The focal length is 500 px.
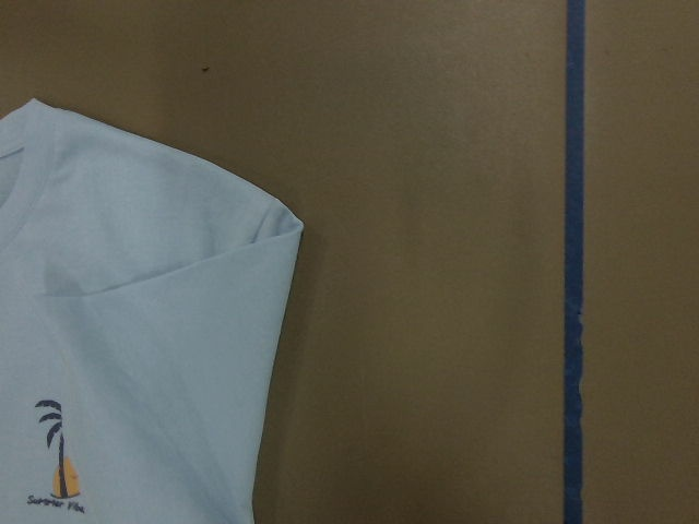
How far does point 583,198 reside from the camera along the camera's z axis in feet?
0.92

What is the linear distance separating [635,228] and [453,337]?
0.12m

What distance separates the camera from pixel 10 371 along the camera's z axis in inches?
12.14

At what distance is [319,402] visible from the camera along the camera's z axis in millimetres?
291

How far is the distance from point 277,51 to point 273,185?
8.0cm

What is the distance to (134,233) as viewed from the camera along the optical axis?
0.30m

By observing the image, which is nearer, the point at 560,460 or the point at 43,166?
the point at 560,460

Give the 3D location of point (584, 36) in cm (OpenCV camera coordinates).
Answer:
(13.2, -12.7, 28.5)

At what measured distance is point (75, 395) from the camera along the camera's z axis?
297mm

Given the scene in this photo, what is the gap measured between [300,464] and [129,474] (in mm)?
101

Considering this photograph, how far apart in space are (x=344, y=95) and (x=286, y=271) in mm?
109

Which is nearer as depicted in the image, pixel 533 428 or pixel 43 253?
pixel 533 428

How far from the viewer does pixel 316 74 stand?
299mm

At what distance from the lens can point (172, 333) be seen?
0.30m

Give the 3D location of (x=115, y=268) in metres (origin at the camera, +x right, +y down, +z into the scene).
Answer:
(-0.143, 0.005, 0.306)

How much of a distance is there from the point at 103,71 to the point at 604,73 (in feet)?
0.98

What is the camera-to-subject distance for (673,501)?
27.0cm

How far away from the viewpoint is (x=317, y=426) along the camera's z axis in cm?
29.0

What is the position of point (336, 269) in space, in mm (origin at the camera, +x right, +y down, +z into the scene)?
(-8, 5, 293)

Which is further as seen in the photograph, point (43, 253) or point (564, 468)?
point (43, 253)

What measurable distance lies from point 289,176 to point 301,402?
0.13m
